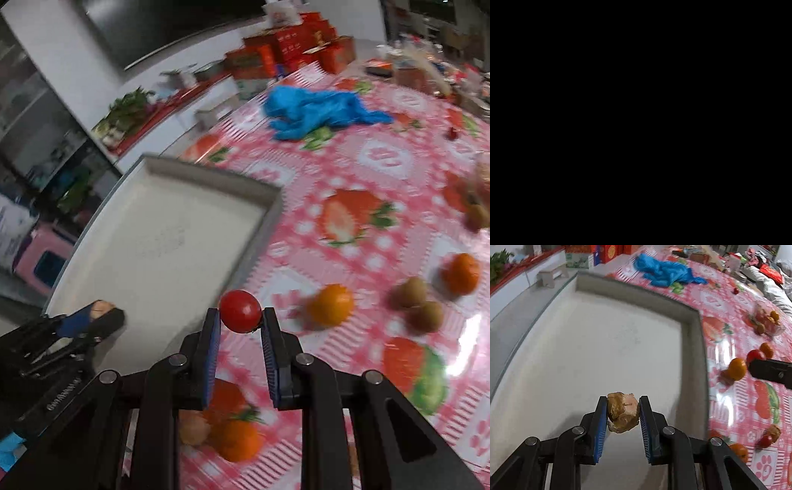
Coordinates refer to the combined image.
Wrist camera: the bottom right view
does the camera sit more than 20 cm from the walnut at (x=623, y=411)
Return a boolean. False
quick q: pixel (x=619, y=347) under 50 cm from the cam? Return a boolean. True
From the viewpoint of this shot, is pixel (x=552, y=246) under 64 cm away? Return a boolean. False
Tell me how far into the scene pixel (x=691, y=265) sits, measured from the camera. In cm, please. Roughly 49.0 cm.
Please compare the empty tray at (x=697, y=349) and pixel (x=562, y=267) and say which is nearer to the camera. The empty tray at (x=697, y=349).
